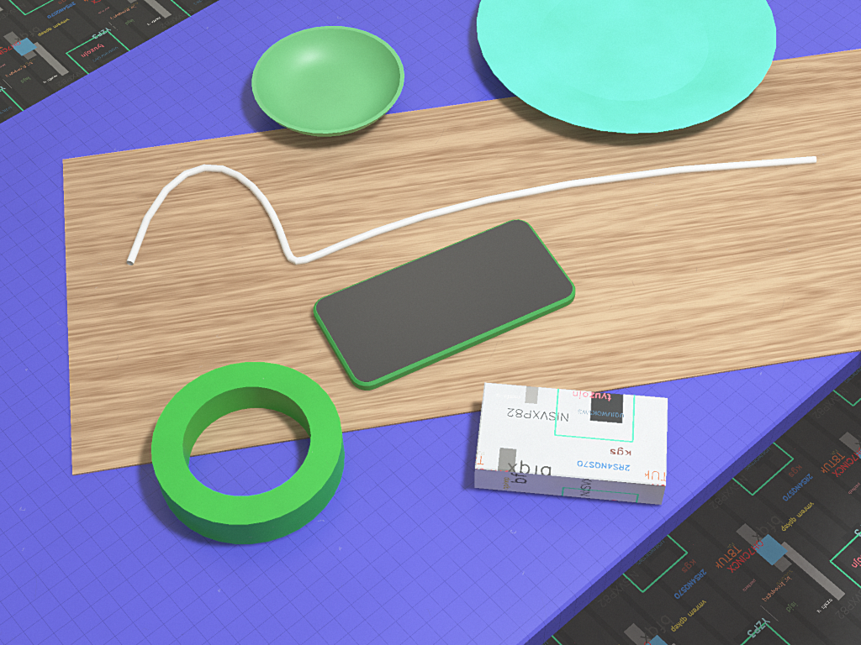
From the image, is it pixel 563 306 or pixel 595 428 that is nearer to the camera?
pixel 595 428

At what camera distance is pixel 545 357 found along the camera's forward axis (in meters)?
0.903

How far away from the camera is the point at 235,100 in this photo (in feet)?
3.431

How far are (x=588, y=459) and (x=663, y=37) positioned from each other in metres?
0.389

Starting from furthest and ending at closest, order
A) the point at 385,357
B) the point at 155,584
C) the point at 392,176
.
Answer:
1. the point at 392,176
2. the point at 385,357
3. the point at 155,584

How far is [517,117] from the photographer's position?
102.8 cm

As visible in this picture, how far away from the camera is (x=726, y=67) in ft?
3.413

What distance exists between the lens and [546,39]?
1.070 metres

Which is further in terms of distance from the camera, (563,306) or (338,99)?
(338,99)

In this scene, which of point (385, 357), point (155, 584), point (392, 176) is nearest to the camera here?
point (155, 584)

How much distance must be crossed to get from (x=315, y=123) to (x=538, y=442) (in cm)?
31.8

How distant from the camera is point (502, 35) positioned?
105.9 centimetres

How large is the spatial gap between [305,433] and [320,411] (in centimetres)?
2.7

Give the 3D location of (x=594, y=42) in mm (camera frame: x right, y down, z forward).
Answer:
(123, -210, 1067)

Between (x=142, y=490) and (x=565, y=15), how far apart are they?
49.2 cm

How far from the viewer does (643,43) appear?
1.066m

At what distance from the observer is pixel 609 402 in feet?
2.799

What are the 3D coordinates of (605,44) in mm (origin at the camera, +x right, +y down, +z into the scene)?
(131, -208, 1066)

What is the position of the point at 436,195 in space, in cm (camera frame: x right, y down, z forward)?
(0.4, -8.8, 98.5)

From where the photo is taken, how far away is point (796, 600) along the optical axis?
168.8 centimetres

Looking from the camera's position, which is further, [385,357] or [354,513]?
[385,357]

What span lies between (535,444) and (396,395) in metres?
0.101

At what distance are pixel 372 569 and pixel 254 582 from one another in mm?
68
